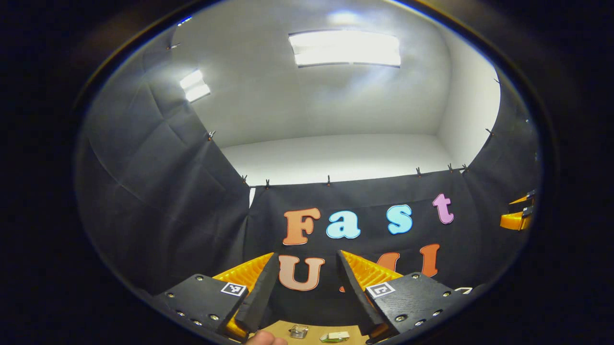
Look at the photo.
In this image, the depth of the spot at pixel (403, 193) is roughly 88 cm.
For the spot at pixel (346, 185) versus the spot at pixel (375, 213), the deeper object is the spot at pixel (346, 185).
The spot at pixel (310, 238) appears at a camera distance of 91 cm.
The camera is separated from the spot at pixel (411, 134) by 216 cm.
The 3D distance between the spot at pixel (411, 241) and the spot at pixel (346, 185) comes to 64 cm.
